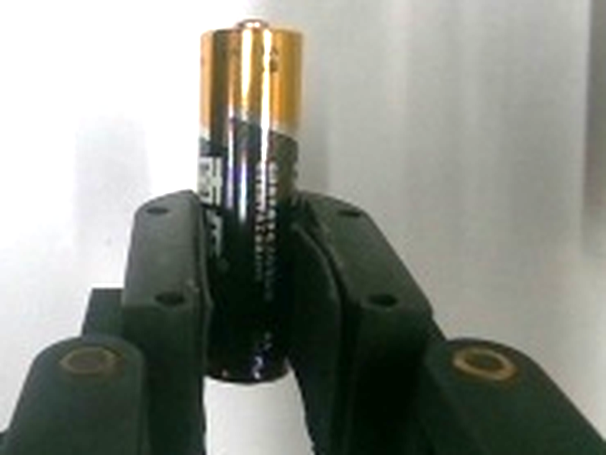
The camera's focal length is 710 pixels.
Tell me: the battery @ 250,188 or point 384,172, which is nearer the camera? The battery @ 250,188.
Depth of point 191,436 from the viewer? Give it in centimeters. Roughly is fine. Around 8 cm.
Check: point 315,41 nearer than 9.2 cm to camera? No.
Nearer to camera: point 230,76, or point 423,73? Point 230,76.
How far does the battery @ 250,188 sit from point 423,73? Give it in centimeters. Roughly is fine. Around 8 cm.
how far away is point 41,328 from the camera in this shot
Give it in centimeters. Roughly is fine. Around 14 cm.
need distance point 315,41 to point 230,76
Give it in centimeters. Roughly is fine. Around 7 cm.
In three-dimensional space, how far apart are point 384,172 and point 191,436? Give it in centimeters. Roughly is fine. Around 9 cm.
